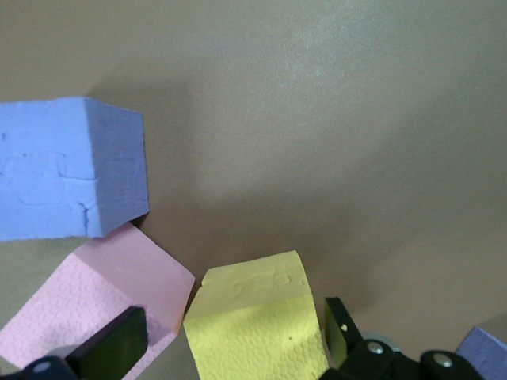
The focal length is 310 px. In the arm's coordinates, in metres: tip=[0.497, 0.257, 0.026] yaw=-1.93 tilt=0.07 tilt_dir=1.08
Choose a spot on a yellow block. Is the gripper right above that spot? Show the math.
Yellow block: pixel (250, 324)
Spot straight below the gripper: (235, 302)
Error right in the image: about 0.011 m
Error up in the image: about 0.006 m, after correcting for the viewing angle (in raw pixels, the point is below the landing spot)
Image right, in the arm's axes = (cos(yaw), sin(yaw)) = (cos(-1.93), sin(-1.93)) = (-0.352, -0.936)
Image up, in the arm's axes = (-sin(yaw), cos(yaw)) = (0.936, -0.352)
Move = error right * image right + error up * image up = 0.011 * (-0.352, -0.936) + 0.006 * (0.936, -0.352) = (0.002, -0.012) m
Goal = tip + move = (0.497, 0.257) + (0.002, -0.012) = (0.499, 0.245) m
Distance to move = sqrt(0.002^2 + (-0.012)^2) = 0.012 m
Lined up (within 0.02 m)? 0.012 < 0.02, so yes
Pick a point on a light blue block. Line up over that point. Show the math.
Light blue block: pixel (73, 165)
Spot straight below the gripper: (235, 302)
Error right in the image: about -0.067 m
Error up in the image: about 0.074 m
Image right, in the arm's axes = (cos(yaw), sin(yaw)) = (cos(-1.93), sin(-1.93)) = (-0.352, -0.936)
Image up, in the arm's axes = (-sin(yaw), cos(yaw)) = (0.936, -0.352)
Move = error right * image right + error up * image up = -0.067 * (-0.352, -0.936) + 0.074 * (0.936, -0.352) = (0.093, 0.037) m
Goal = tip + move = (0.497, 0.257) + (0.093, 0.037) = (0.590, 0.294) m
Distance to move = sqrt(0.093^2 + 0.037^2) = 0.100 m
Already lined up (within 0.02 m)? 0.100 >= 0.02, so no
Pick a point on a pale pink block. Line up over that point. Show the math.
Pale pink block: pixel (116, 272)
Spot straight below the gripper: (235, 302)
Error right in the image: about -0.054 m
Error up in the image: about 0.022 m
Image right, in the arm's axes = (cos(yaw), sin(yaw)) = (cos(-1.93), sin(-1.93)) = (-0.352, -0.936)
Image up, in the arm's axes = (-sin(yaw), cos(yaw)) = (0.936, -0.352)
Move = error right * image right + error up * image up = -0.054 * (-0.352, -0.936) + 0.022 * (0.936, -0.352) = (0.040, 0.043) m
Goal = tip + move = (0.497, 0.257) + (0.040, 0.043) = (0.537, 0.300) m
Distance to move = sqrt(0.040^2 + 0.043^2) = 0.059 m
Already lined up (within 0.02 m)? 0.059 >= 0.02, so no
